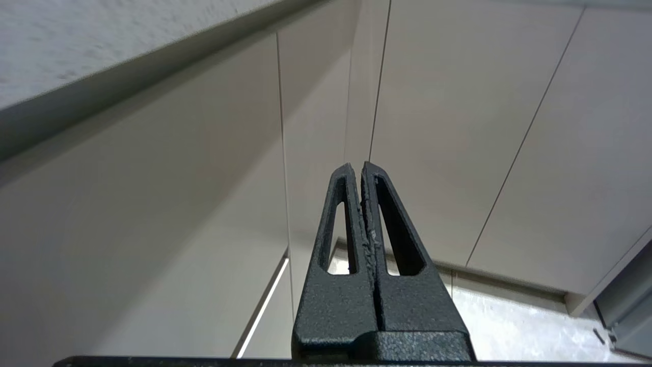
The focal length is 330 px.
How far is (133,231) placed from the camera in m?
0.211

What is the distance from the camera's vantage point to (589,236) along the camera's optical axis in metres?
0.790

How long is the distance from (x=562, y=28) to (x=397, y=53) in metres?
0.282

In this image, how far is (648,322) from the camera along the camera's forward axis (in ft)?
2.581

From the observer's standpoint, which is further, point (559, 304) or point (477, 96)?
point (559, 304)

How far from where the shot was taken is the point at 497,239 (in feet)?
2.861

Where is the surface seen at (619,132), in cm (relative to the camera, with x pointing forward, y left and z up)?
(63.3, -57.1, 10.6)

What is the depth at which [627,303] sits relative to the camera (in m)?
0.828

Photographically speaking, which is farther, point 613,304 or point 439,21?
point 613,304

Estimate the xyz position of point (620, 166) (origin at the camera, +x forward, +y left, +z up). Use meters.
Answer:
(0.673, -0.609, 0.043)

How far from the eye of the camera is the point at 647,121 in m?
0.608

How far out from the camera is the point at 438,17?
0.606 metres

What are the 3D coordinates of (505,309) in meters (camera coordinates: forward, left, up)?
(0.960, -0.529, -0.354)

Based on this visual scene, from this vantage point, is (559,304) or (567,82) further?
(559,304)

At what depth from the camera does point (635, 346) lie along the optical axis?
852mm

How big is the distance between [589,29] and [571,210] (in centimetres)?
40.3

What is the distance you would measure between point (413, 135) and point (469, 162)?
0.474 ft

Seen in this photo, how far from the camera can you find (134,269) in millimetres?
218

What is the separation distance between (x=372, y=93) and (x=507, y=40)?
270 mm

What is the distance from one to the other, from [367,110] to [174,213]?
0.586 meters

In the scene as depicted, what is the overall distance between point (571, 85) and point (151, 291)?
74.1cm
